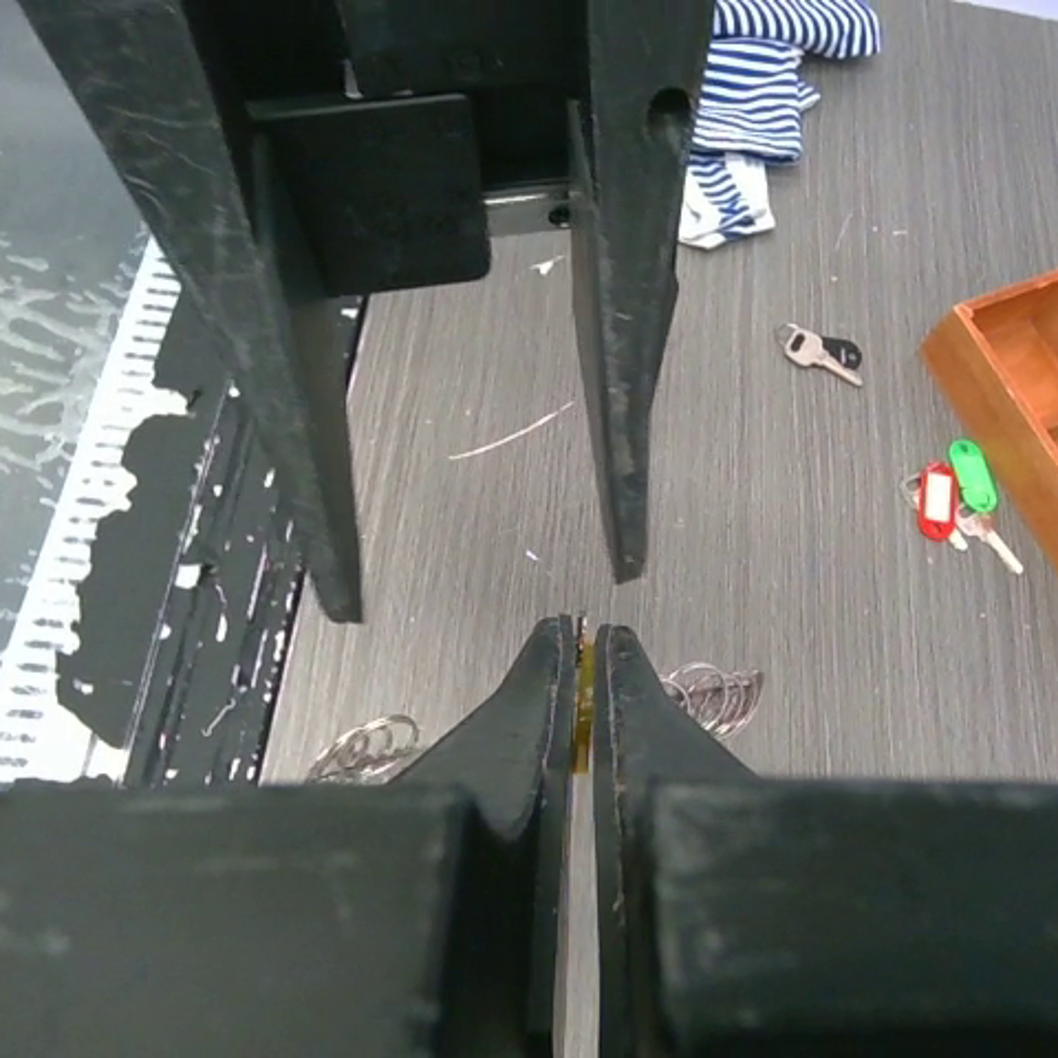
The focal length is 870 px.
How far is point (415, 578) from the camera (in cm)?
45.9
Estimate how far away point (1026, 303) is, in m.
0.540
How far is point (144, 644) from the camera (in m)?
0.426
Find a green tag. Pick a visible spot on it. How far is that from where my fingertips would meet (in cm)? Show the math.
Where the fingertips would meet: pixel (586, 642), depth ≈ 14.9 cm
Green tag: pixel (975, 479), depth ≈ 52.1 cm
Forward = object depth − fingertip depth = 52.1 − 14.9 = 37.2 cm
Right of the fingertips ≈ 23.0 cm
Down from the fingertips ≈ -5.4 cm
Distance = √(forward² + right² + down²) = √(37.2² + 23.0² + (-5.4)²) = 44.1 cm
